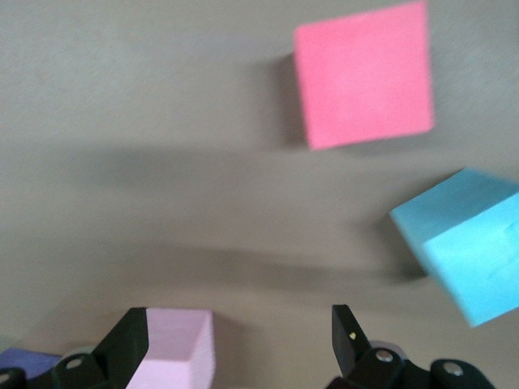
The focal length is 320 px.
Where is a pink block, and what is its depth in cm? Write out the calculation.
Location: (362, 65)
Edges: (299, 86), (429, 65)
Size in the image = √((429 − 299)² + (86 − 65)²) = 132 px
Physical size ≈ 6.1 cm
Depth = focal length × physical size ÷ size in the image = 320 × 6.1 ÷ 132 = 14.8 cm
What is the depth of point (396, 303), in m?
0.24
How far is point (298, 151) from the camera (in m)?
0.22
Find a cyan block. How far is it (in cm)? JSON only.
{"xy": [460, 227], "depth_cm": 17.6}
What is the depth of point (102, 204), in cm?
24.1
